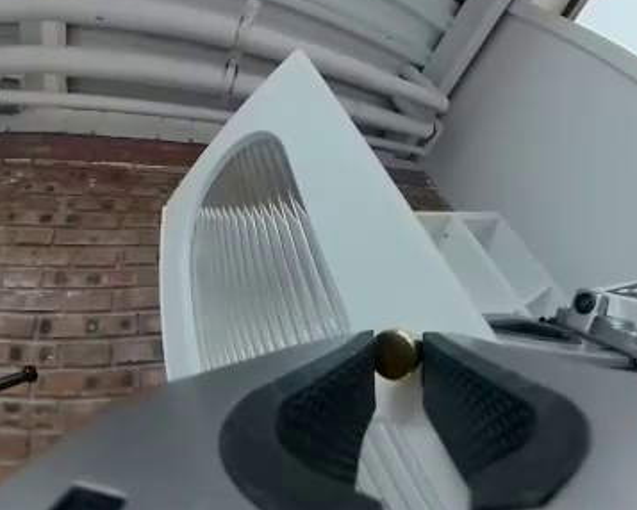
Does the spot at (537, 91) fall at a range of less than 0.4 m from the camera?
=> Nope.
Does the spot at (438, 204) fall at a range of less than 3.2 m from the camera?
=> Yep.
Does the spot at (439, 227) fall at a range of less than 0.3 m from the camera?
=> Nope.
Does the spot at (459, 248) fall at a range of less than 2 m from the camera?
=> Yep.
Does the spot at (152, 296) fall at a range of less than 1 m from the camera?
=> Yep.
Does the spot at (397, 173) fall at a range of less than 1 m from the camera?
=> Nope.
